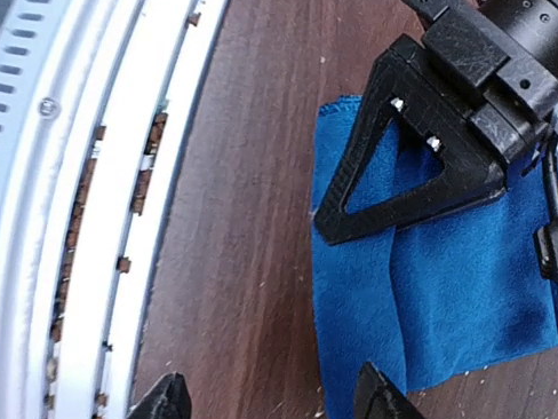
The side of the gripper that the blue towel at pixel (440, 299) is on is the right.
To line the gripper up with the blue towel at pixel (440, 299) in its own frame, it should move 3.3 in to the right and 1.4 in down.
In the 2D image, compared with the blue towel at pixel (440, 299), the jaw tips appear lower.
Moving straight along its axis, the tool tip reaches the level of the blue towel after 3.0 in.
